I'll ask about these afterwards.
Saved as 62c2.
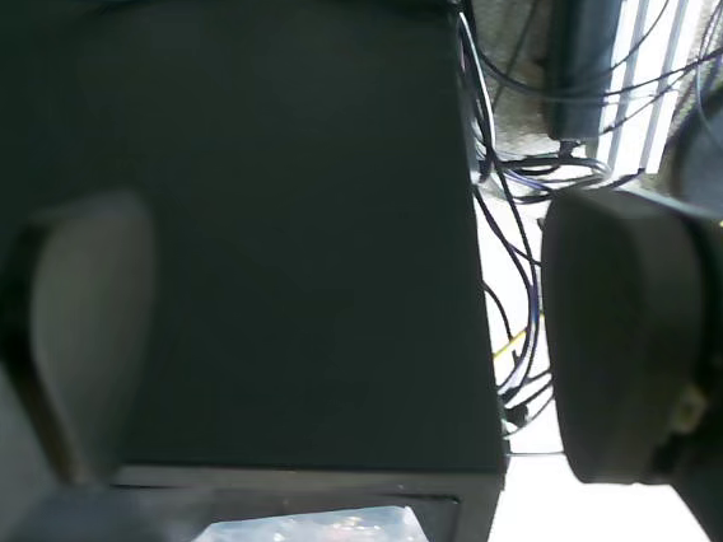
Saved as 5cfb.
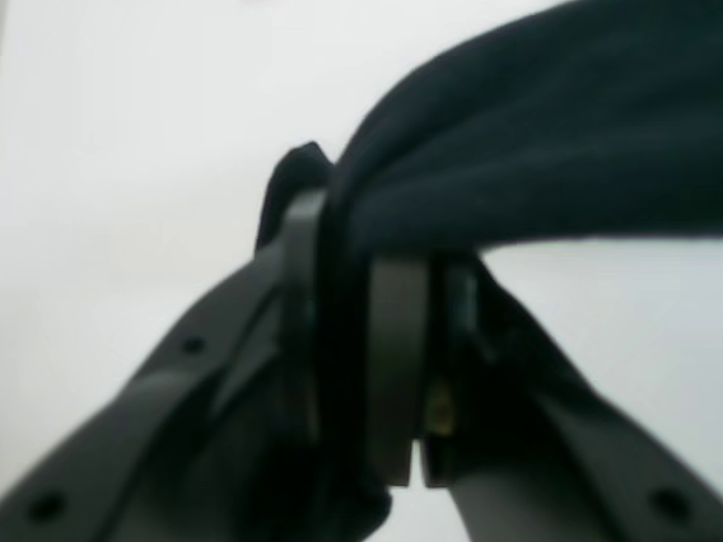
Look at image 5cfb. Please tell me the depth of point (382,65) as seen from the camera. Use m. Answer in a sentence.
It's 0.293 m away.
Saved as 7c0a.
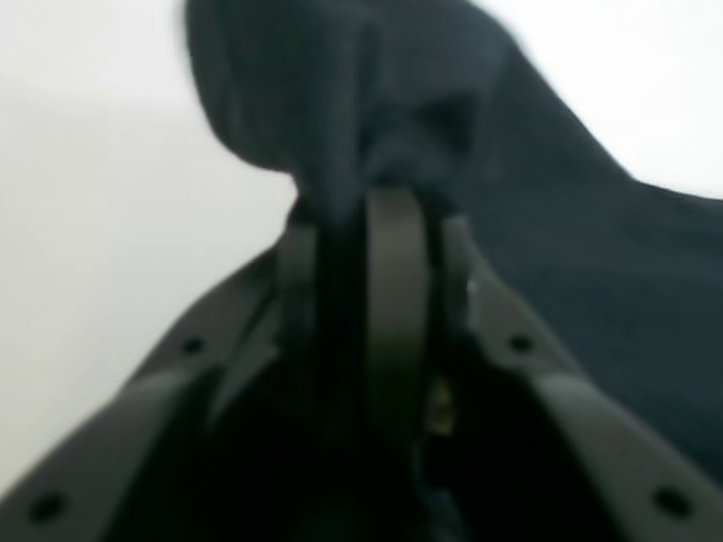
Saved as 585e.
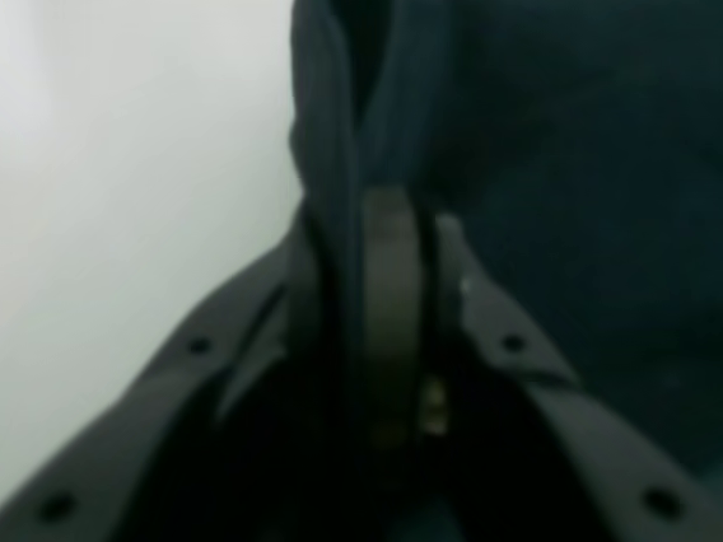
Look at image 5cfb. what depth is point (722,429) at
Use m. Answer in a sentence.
That's 0.221 m.
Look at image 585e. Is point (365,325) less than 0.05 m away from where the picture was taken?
No.
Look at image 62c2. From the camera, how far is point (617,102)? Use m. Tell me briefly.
0.489 m or so.
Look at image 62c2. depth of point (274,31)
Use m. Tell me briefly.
0.412 m, roughly.
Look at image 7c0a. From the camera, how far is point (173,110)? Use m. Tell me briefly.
Roughly 0.220 m from the viewpoint.
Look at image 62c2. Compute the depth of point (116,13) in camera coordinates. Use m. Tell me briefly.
Around 0.424 m.
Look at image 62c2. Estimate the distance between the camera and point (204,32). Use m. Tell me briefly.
Roughly 0.410 m.
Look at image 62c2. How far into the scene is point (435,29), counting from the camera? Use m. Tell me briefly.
About 0.423 m.
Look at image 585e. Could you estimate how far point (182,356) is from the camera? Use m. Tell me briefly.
Close to 0.086 m.
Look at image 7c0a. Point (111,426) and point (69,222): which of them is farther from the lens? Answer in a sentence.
Point (69,222) is further.
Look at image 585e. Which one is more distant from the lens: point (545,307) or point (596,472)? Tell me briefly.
Point (545,307), by depth.
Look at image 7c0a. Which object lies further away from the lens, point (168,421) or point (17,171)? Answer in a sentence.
I think point (17,171).
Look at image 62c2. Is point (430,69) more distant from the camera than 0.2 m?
Yes.
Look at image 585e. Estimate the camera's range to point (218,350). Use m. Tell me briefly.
About 0.087 m from the camera.
